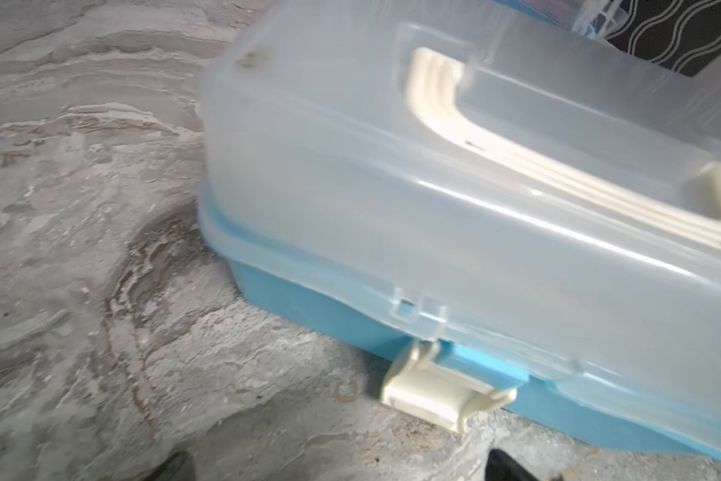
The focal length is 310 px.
Tool tip moves 2.1 cm along its heading. Still short of the white latch at (426,390) afterwards? Yes.
aligned with the white latch at (426,390) within 4 cm? No.
